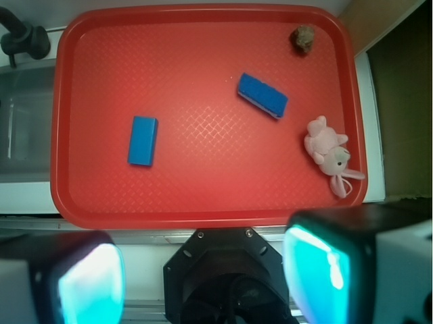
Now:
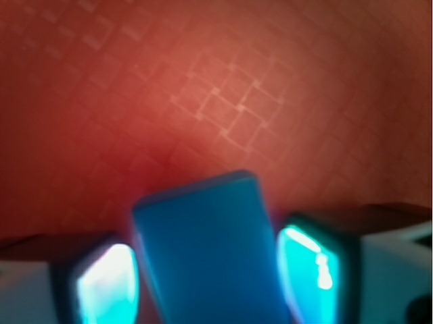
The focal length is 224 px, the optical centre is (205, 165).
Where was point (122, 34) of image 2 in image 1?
[137, 89]
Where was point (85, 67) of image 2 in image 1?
[128, 95]
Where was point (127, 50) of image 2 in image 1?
[137, 93]
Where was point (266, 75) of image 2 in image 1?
[167, 102]
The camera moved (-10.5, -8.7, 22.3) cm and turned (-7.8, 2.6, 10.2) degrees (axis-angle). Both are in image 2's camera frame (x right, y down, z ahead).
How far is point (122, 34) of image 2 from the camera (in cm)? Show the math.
In image 1: (137, 89)
Lens distortion: too large to triangulate
Depth by eye ≈ 6.6 cm
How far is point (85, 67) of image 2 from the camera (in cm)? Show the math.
In image 1: (128, 95)
Lens distortion: too large to triangulate
Depth by eye ≈ 6.6 cm
